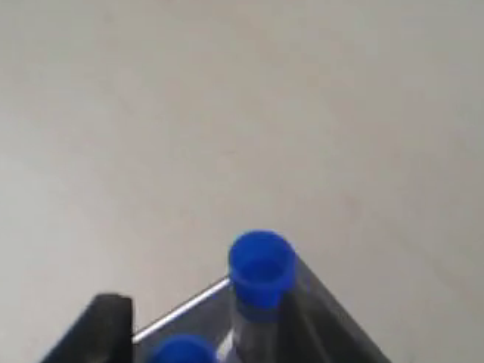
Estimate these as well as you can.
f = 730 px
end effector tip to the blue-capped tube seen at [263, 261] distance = 1.8 centimetres.
